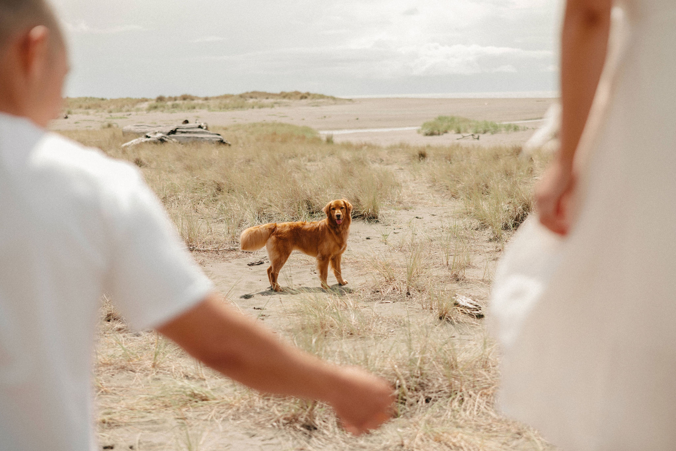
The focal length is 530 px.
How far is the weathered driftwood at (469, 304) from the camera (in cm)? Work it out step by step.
Endpoints: (454, 303), (483, 314)
True span: about 22.0 cm
Span in pixels = sqrt((483 - 454)^2 + (314 - 303)^2) = 31 px
Depth = focal length * true span / span in pixels = 530 * 22.0 / 31 = 376.1 cm
